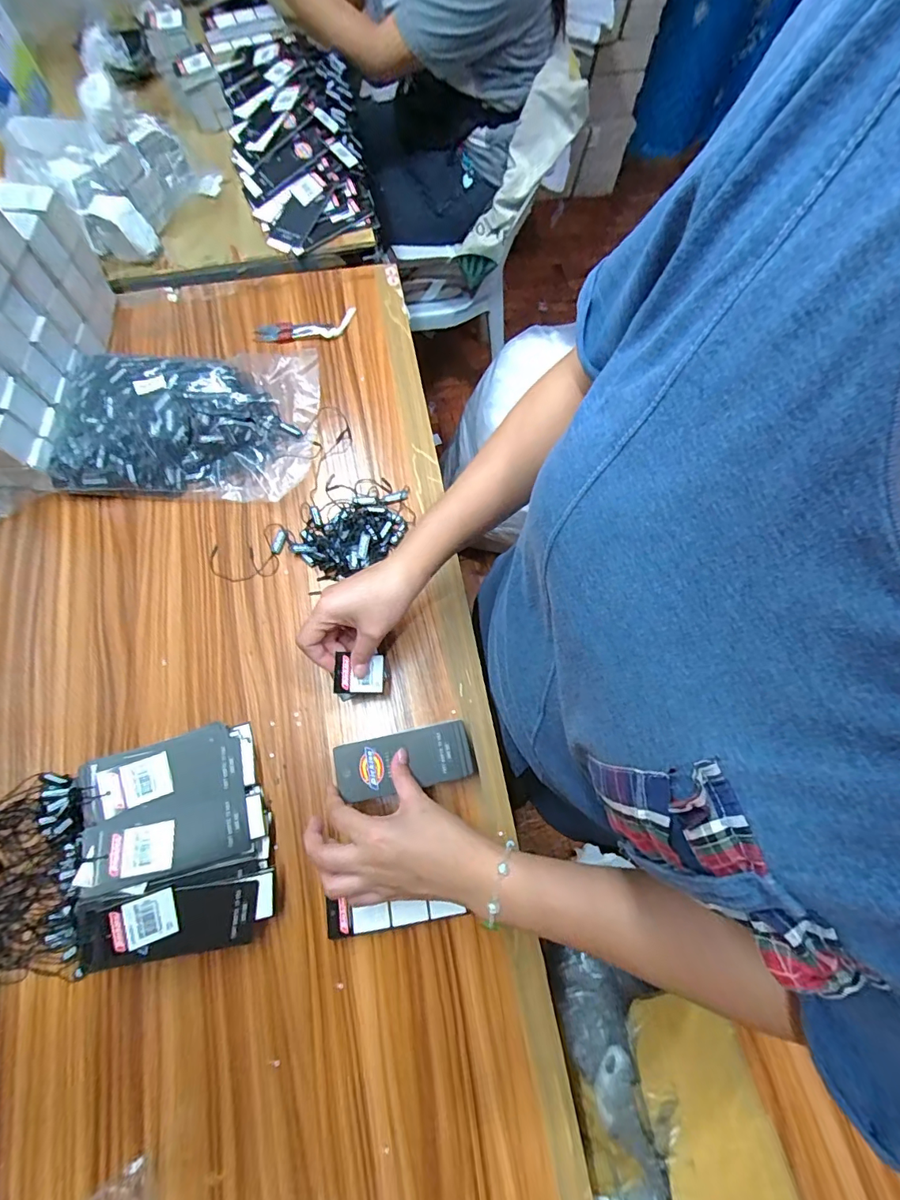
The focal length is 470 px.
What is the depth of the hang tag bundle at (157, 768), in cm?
41.6
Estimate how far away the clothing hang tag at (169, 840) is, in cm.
39.1
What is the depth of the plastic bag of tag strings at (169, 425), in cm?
53.0
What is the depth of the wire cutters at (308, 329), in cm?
60.2
